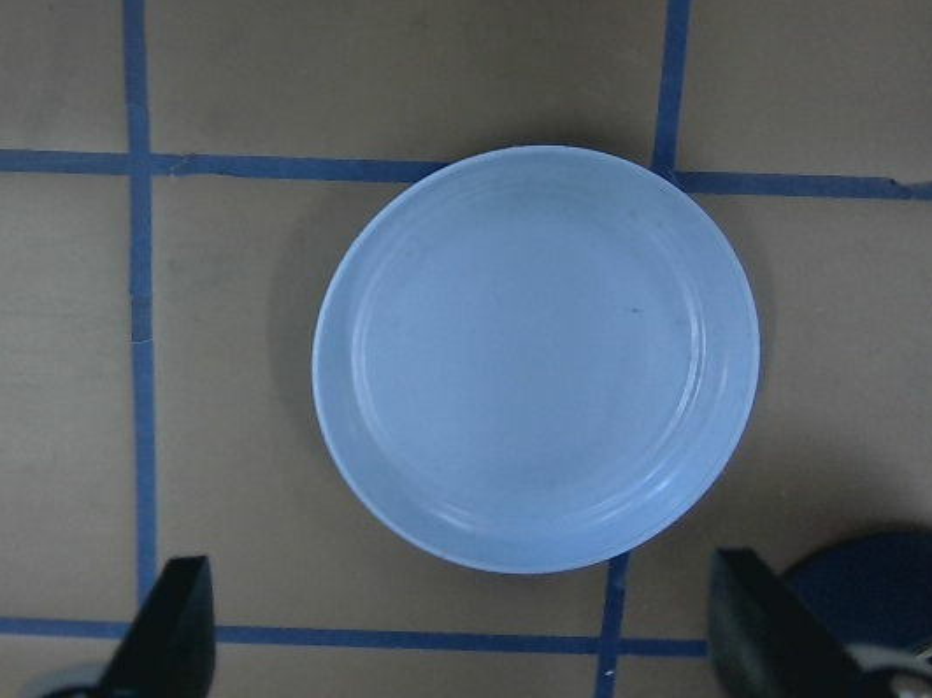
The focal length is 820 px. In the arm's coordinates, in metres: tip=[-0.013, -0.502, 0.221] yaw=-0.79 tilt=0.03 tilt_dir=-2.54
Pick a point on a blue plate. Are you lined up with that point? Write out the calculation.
Blue plate: at (537, 337)
Spot straight below the gripper: (423, 333)
Offset right in the image ≈ 0.053 m
Offset up in the image ≈ -0.003 m
Image right, in the arm's axes = (cos(yaw), sin(yaw)) = (cos(-0.79), sin(-0.79)) = (0.704, -0.710)
Image up, in the arm's axes = (-sin(yaw), cos(yaw)) = (0.710, 0.704)
Move = offset right × image right + offset up × image up = 0.053 × (0.704, -0.710) + (-0.003) × (0.710, 0.704) = (0.035, -0.040) m
Goal = tip + move = (-0.013, -0.502) + (0.035, -0.040) = (0.022, -0.542) m
Distance to move = √(0.035² + (-0.040)²) = 0.053 m
Lined up (within 0.02 m)? 0.053 ≥ 0.02, so no
